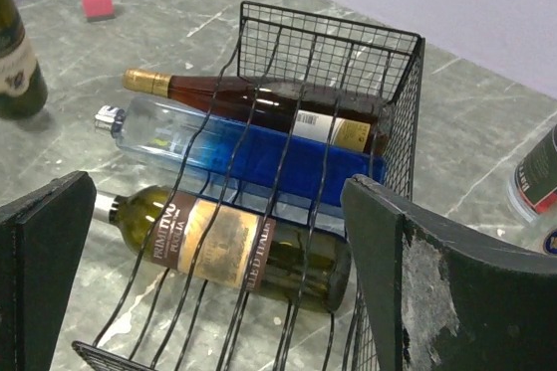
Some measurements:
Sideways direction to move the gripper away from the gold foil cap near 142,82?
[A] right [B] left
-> [A] right
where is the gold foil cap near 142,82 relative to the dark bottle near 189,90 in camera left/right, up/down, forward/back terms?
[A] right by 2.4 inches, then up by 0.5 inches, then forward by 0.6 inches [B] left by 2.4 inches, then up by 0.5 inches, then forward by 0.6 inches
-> [B] left by 2.4 inches, then up by 0.5 inches, then forward by 0.6 inches
